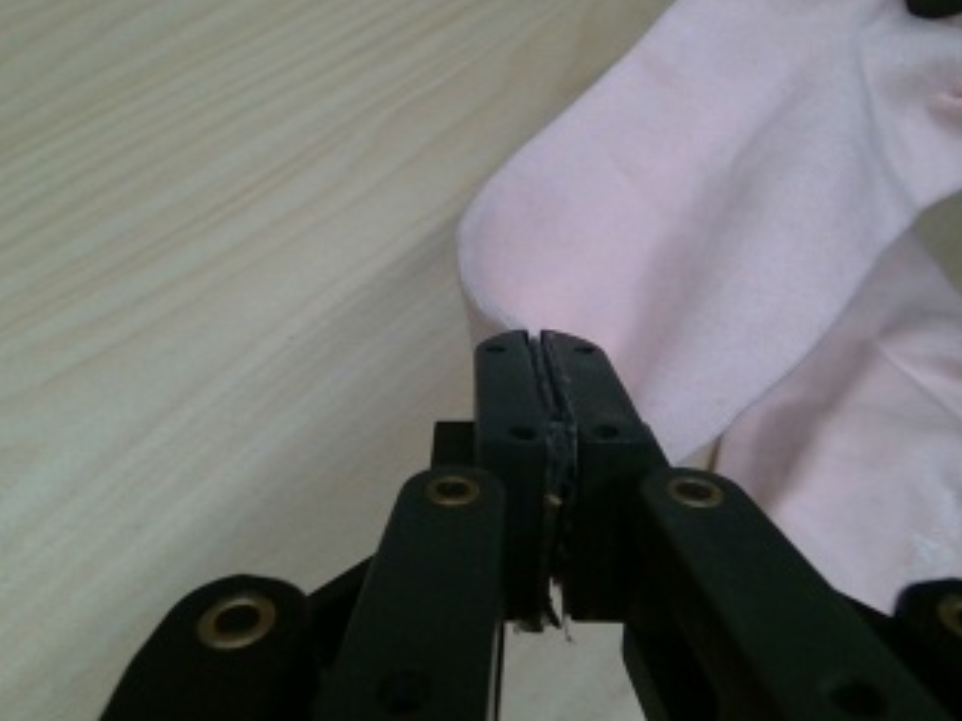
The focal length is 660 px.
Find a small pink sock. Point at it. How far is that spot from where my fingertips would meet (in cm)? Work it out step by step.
Where the fingertips would meet: pixel (536, 392), depth ≈ 11.2 cm
Small pink sock: pixel (676, 233), depth ≈ 13.4 cm
Ahead = object depth - fingertip depth = 13.4 - 11.2 = 2.2 cm
Right of the fingertips ≈ 3.1 cm
Down from the fingertips ≈ -3.1 cm
Total distance = sqrt(ahead^2 + right^2 + down^2) = sqrt(2.2^2 + 3.1^2 + (-3.1)^2) = 4.9 cm
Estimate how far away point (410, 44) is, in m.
0.239
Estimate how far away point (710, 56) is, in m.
0.151
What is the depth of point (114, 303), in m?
0.179
